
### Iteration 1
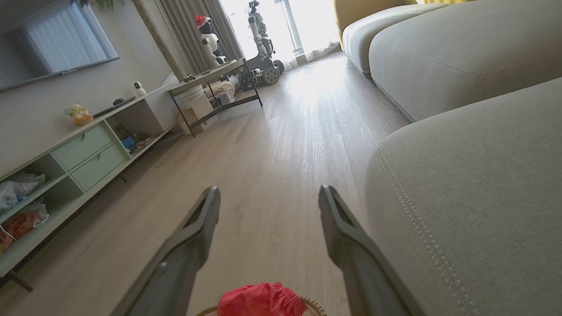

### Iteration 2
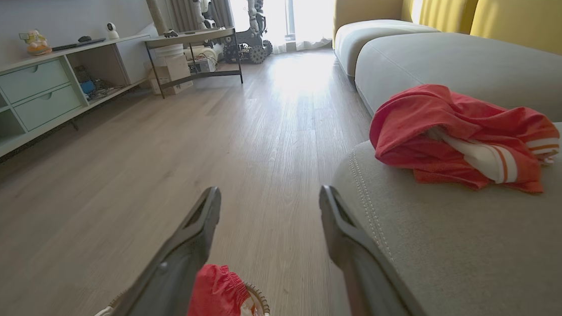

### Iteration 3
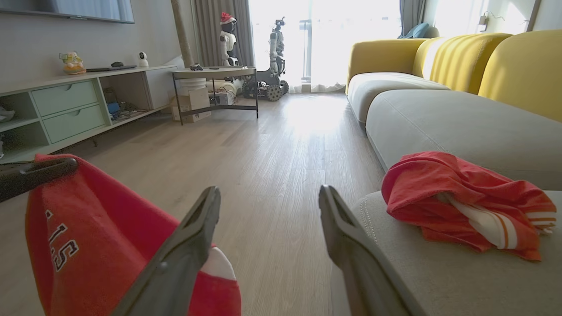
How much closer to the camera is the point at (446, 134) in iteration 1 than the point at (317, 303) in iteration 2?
0.193 metres.
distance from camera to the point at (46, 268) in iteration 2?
Roughly 0.712 metres.
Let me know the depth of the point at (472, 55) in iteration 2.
Roughly 0.846 metres.
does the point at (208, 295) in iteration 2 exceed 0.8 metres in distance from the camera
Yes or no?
No.
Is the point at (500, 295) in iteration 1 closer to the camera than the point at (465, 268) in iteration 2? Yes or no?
Yes.
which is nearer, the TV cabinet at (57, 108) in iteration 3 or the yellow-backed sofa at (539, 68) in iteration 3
The yellow-backed sofa.
